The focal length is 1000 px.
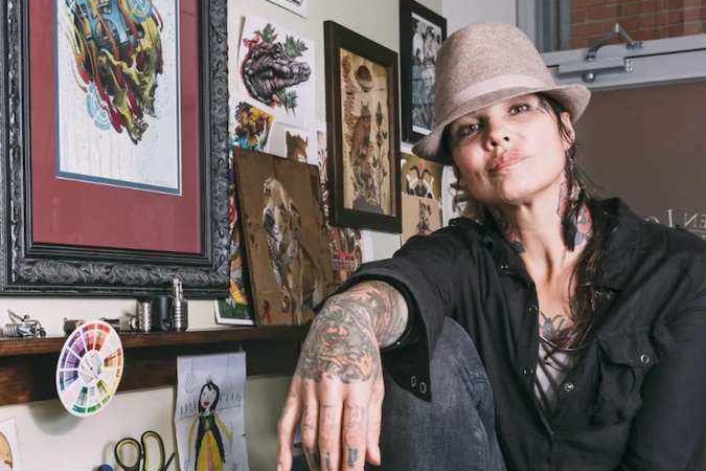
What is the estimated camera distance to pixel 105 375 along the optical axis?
60.5 inches

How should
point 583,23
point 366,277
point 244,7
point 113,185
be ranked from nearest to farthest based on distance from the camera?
1. point 366,277
2. point 113,185
3. point 244,7
4. point 583,23

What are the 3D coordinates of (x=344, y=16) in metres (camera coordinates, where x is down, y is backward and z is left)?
(-0.54, -2.47, 0.02)

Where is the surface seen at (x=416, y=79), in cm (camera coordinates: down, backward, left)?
(-44, -281, -18)

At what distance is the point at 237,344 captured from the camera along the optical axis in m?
1.98

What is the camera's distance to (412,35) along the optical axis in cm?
279

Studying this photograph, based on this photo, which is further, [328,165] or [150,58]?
[328,165]

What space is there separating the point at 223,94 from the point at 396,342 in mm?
779

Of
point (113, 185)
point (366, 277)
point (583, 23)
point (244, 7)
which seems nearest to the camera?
point (366, 277)

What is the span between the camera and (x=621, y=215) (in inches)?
71.1

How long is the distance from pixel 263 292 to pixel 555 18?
1.91 metres

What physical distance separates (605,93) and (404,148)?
36.8 inches

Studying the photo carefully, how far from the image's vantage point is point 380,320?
1.25 m

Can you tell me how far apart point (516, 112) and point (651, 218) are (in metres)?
1.57

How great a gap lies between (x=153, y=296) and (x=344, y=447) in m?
0.74

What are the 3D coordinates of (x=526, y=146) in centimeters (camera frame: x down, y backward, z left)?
(-15, -170, -29)

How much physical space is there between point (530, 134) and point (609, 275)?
28 centimetres

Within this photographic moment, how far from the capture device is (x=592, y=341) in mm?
1682

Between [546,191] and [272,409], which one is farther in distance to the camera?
[272,409]

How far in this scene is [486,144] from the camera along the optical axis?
1.71 meters

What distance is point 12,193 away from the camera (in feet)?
4.75

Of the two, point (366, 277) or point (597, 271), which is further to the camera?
point (597, 271)

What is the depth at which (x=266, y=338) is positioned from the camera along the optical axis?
1975 mm
